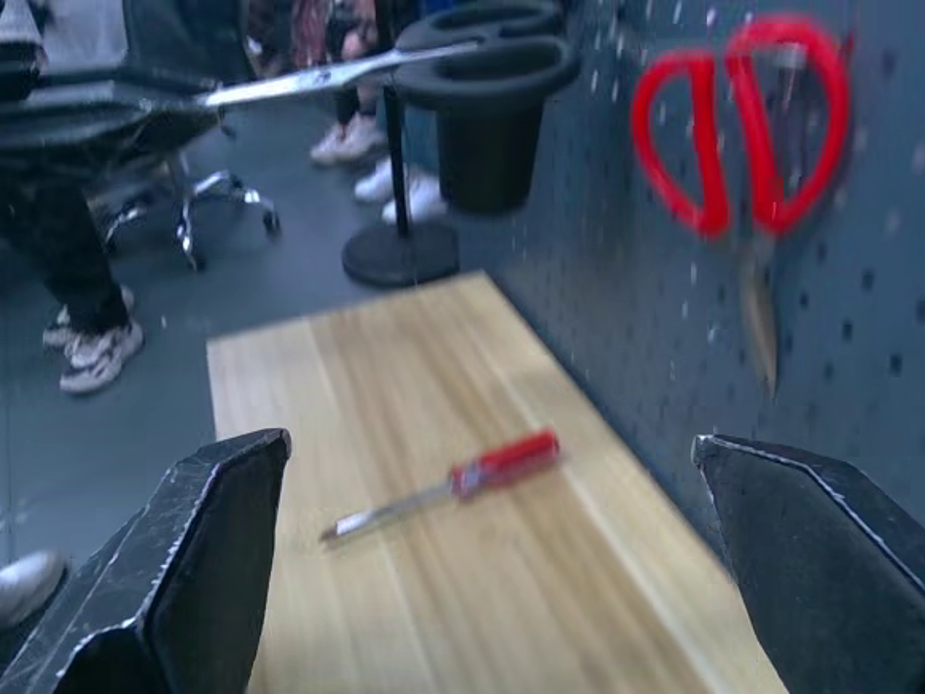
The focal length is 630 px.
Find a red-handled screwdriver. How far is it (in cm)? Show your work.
Location: (500, 467)
Edges: (322, 536), (558, 443)
Size in the image = √((558 − 322)² + (536 − 443)²) = 254 px
True size ≈ 17.8 cm
Distance from the camera = focal length × true size / size in the image = 630 × 17.8 / 254 = 44.1 cm
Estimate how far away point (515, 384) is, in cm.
52.9
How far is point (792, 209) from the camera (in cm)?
27.3
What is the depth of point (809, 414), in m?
0.301
